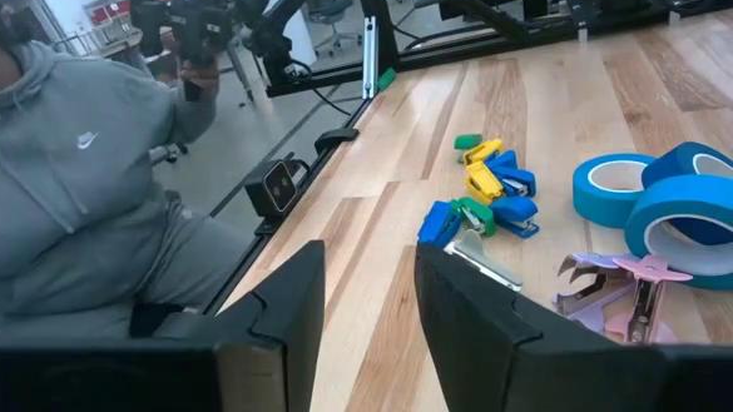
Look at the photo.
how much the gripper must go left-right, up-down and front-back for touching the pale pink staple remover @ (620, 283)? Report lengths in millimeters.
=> right by 158; down by 79; forward by 107
